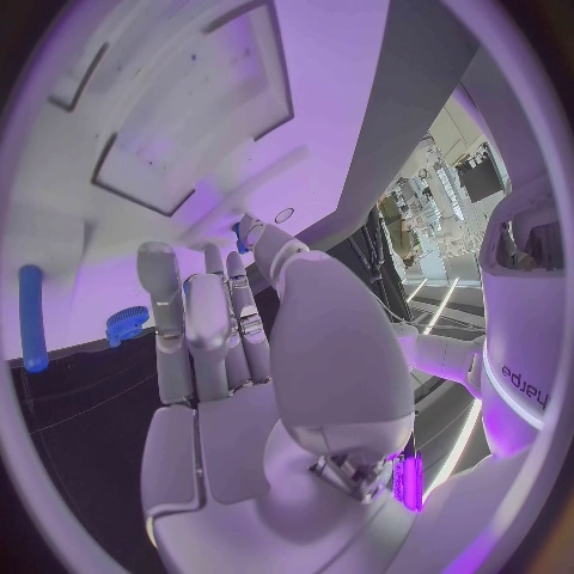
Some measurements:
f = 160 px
3D distance between point (x=139, y=322) and point (x=256, y=154) = 206 millimeters.
point (x=311, y=121) or point (x=413, y=205) nearer camera = Point (x=311, y=121).
point (x=311, y=121) distance from point (x=319, y=124) = 8 millimeters.
